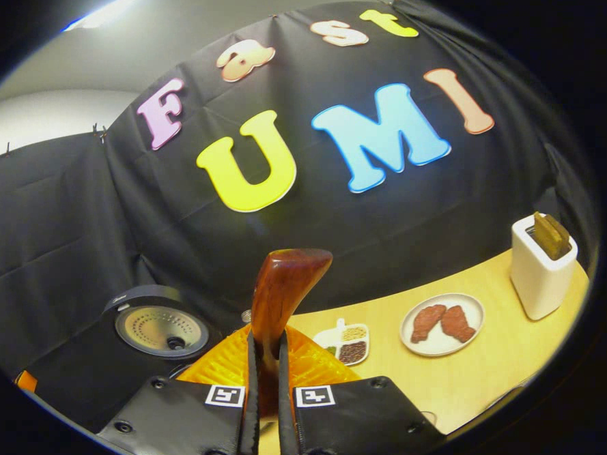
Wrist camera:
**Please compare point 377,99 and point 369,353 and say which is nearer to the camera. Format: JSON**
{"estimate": "point 369,353"}

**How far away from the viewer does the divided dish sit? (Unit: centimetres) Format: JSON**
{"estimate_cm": 49.3}

